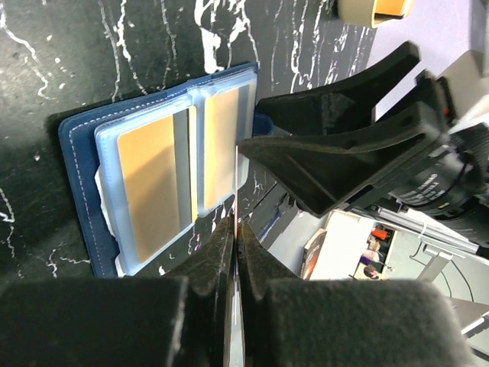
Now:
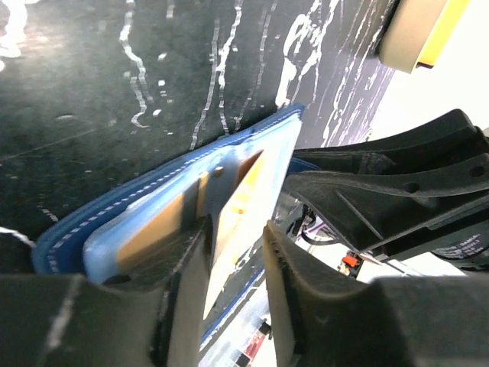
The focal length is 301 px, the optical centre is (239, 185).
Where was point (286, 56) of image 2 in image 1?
[200, 26]
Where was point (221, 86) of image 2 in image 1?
[129, 59]
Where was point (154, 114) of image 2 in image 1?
[59, 87]
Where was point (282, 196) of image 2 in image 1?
[255, 164]
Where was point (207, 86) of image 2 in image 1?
[111, 60]
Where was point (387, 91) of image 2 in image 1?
[374, 51]
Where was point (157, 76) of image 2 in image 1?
[50, 55]
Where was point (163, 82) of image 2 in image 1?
[59, 60]
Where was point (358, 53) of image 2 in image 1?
[306, 15]
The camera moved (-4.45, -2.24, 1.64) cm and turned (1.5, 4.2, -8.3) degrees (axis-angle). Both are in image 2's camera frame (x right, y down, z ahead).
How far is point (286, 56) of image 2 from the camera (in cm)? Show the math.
In image 1: (200, 26)
Lens distortion: small
With the camera's turn undone = (200, 26) rotated by (-1.5, -4.2, 8.3) degrees = (201, 29)
Parallax in x = 201 - 286 = -85 px
Pixels from centre = 201 - 239 = -38 px
Depth = (focal length * move right - pixels from centre * move ahead) / parallax = (301 * (-4.45) - (-38) * 1.64) / (-85) = (-1339.45 - (-62.32)) / (-85) = -1277.13 / (-85) = 15.0 cm
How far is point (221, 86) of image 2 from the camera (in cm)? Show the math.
In image 1: (129, 59)
Lens distortion: small
With the camera's turn undone = (129, 59) rotated by (-1.5, -4.2, 8.3) degrees = (124, 48)
Parallax in x = 124 - 221 = -97 px
Pixels from centre = 124 - 239 = -115 px
Depth = (focal length * move right - pixels from centre * move ahead) / parallax = (301 * (-4.45) - (-115) * 1.64) / (-97) = (-1339.45 - (-188.6)) / (-97) = -1150.85 / (-97) = 11.9 cm
